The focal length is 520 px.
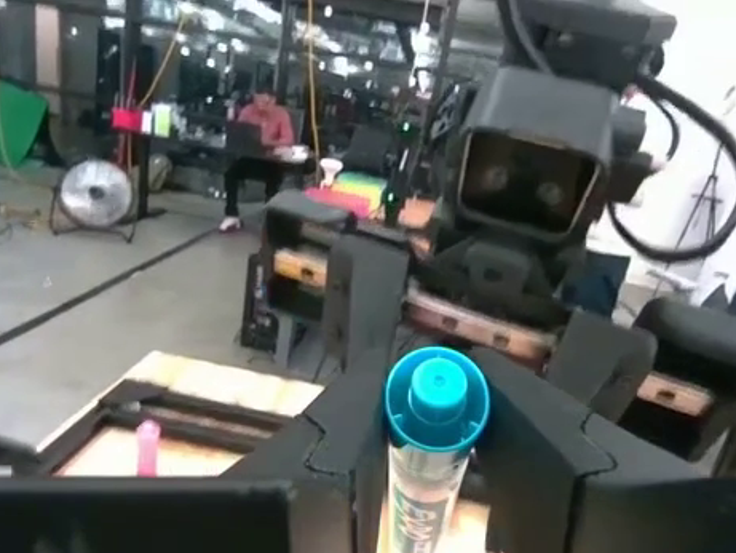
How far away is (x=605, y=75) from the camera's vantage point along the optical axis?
19.6cm

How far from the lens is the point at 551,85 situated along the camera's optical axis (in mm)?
170

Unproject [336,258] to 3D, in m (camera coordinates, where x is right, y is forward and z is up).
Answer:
(-0.011, 0.184, 0.006)

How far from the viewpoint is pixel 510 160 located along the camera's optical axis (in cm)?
17.5

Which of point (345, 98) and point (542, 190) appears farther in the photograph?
point (345, 98)

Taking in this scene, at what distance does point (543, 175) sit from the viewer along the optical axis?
0.174 meters

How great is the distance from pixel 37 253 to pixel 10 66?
2.298 m

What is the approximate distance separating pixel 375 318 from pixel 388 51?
177.22 inches

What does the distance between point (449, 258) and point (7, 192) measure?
5.121 m

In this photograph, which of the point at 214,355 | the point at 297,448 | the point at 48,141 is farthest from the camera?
the point at 48,141

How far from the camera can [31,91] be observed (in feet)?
14.997

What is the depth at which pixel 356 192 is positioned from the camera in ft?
6.968

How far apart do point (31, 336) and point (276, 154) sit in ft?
6.725

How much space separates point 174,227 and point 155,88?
121.8 centimetres

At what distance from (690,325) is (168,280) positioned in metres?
3.415

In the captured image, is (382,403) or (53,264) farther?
(53,264)

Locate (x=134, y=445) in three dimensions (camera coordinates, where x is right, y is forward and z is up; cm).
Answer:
(-27.0, 60.1, -19.5)

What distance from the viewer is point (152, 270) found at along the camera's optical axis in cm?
339.9

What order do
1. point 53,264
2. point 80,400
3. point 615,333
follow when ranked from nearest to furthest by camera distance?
point 615,333, point 80,400, point 53,264

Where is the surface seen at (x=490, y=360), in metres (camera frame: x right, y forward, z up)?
(0.024, 0.098, -0.016)

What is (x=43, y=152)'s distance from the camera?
4738 millimetres

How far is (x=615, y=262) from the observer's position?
6.571 ft

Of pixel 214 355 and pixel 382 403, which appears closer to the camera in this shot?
pixel 382 403
